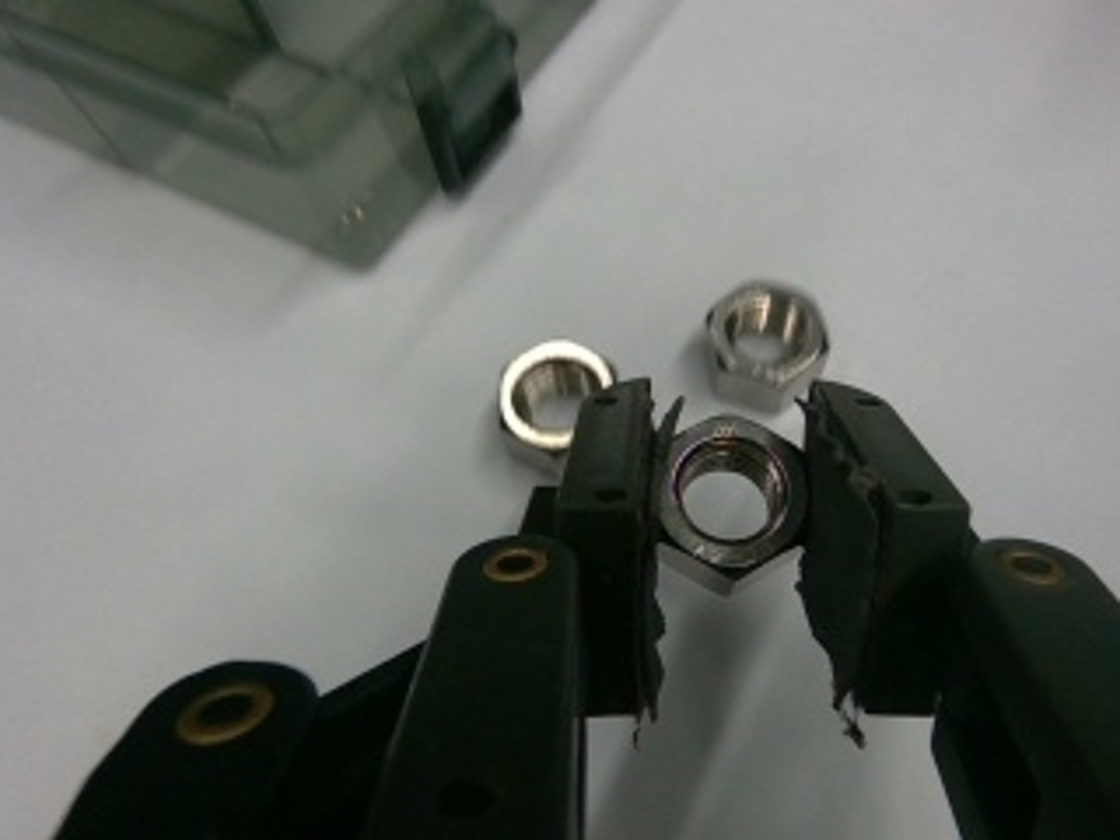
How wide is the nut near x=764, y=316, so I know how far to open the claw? 2.0 centimetres
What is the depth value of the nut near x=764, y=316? 14.1 centimetres
